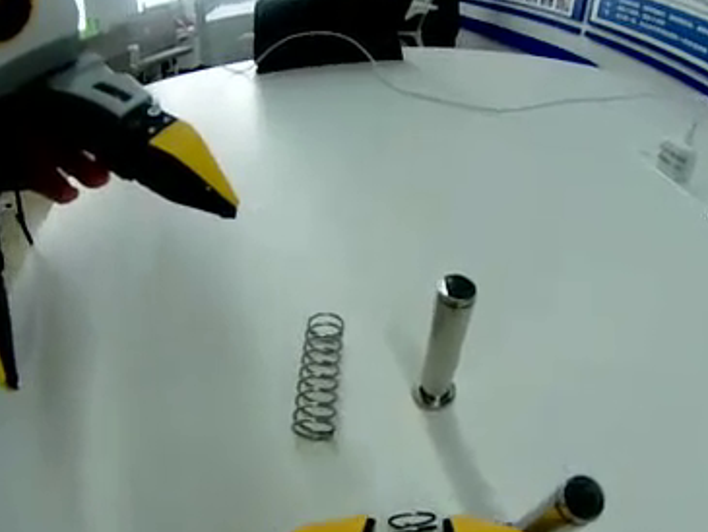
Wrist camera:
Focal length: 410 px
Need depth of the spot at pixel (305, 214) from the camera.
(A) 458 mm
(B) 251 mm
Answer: B
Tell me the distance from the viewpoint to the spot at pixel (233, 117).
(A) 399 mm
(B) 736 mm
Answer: A
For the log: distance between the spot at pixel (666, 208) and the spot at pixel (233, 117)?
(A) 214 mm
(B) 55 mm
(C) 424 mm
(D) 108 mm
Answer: C
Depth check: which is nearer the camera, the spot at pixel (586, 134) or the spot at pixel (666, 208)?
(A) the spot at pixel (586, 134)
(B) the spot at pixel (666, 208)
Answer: B
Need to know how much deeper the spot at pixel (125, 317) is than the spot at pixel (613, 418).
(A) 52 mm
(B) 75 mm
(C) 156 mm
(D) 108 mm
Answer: A
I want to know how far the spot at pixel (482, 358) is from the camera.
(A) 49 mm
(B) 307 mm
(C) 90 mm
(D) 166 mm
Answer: D
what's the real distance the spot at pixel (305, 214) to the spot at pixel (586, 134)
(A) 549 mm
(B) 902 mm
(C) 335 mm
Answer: C
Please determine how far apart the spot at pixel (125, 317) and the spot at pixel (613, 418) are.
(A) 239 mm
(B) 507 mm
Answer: A
